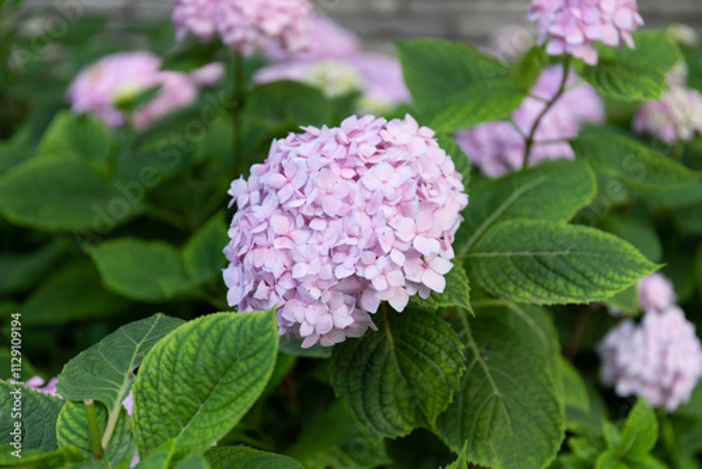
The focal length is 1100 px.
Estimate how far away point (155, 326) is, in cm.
65.0
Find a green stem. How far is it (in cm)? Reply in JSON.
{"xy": [544, 113], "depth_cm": 85.3}
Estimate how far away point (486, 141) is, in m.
1.112
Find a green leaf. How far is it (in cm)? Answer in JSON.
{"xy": [555, 263], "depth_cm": 72.3}
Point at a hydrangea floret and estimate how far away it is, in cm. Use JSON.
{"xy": [344, 225], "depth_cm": 64.4}
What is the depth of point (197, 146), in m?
1.146
